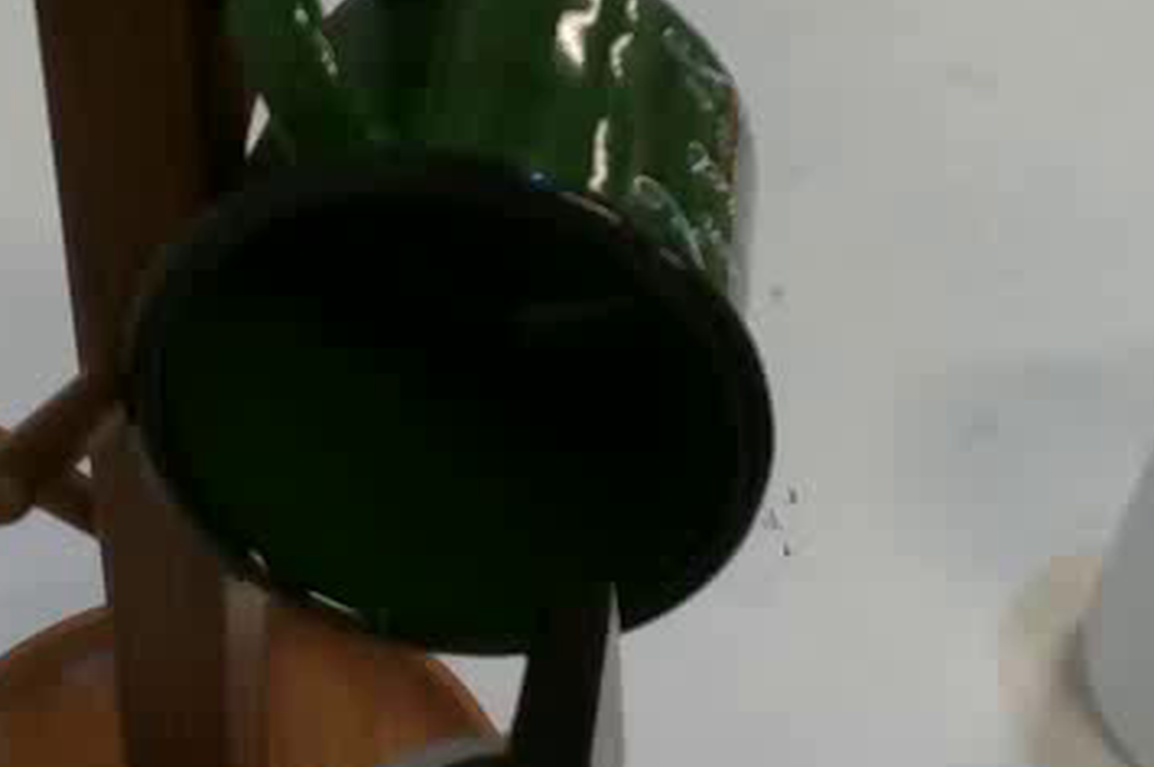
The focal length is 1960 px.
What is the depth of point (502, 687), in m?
0.51
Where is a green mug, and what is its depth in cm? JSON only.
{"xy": [450, 378], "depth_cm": 31.1}
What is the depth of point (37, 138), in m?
0.64
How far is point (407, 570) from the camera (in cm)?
29.1
